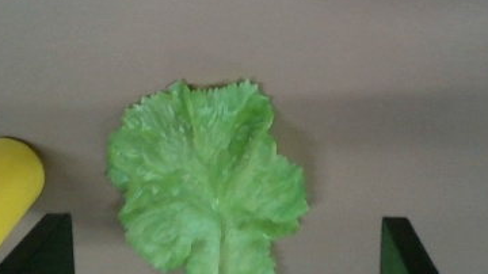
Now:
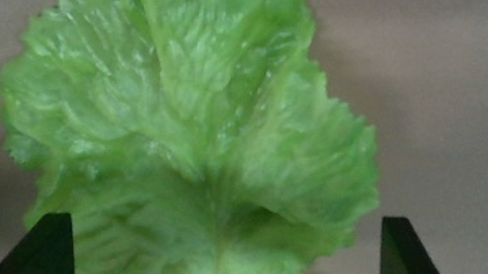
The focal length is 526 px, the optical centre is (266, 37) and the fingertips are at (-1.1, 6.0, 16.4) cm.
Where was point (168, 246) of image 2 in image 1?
[196, 231]
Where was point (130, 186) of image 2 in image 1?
[175, 198]
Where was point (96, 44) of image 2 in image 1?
[160, 123]
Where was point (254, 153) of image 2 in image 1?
[241, 181]
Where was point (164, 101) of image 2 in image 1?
[195, 153]
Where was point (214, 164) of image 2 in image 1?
[221, 187]
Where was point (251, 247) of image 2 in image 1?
[240, 233]
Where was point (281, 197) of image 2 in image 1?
[255, 204]
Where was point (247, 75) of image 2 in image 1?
[238, 140]
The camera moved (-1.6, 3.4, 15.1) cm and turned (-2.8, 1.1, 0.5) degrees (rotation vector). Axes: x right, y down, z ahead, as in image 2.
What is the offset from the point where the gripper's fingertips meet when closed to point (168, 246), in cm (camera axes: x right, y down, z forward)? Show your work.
In image 1: (196, 231)
Lens distortion: small
With the camera's turn undone = (196, 231) rotated by (2.8, -1.1, -0.5) degrees = (189, 203)
Disparity in y = 203 - 246 = -43 px
Pixels from centre = 203 - 37 = 166 px
Depth = (focal length * move down - pixels from centre * move ahead) / disparity = (526 * 3.4 - 166 * 15.1) / (-43) = (1788.4 - 2506.6) / (-43) = -718.2 / (-43) = 16.7 cm
Right of the camera = (x - centre x) * depth / focal length = (168 - 266) * 16.7 / 526 = -3.1 cm
Down from the camera = (y - centre y) * depth / focal length = (246 - 37) * 16.7 / 526 = 6.6 cm
Offset = (right, down, depth) - fingertips = (-3.1, 6.6, 16.7) - (-1.1, 6.0, 16.4) = (-2.0, 0.6, 0.3) cm
Between the fingers? maybe
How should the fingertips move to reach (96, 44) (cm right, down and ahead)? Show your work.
In image 1: (160, 123)
Lens distortion: small
With the camera's turn undone = (160, 123) rotated by (2.8, -1.1, -0.5) degrees = (151, 98)
Disparity in x = 151 - 96 = 55 px
Pixels from centre = 151 - 266 = -115 px
Depth = (focal length * move right - pixels from centre * move ahead) / disparity = (526 * (-1.6) - (-115) * 15.1) / 55 = (-841.6 - (-1736.5)) / 55 = 894.9 / 55 = 16.3 cm
Right of the camera = (x - centre x) * depth / focal length = (96 - 266) * 16.3 / 526 = -5.3 cm
Down from the camera = (y - centre y) * depth / focal length = (44 - 37) * 16.3 / 526 = 0.2 cm
Offset = (right, down, depth) - fingertips = (-5.3, 0.2, 16.3) - (-1.1, 6.0, 16.4) = (-4.2, -5.8, -0.1) cm
Between the fingers? no
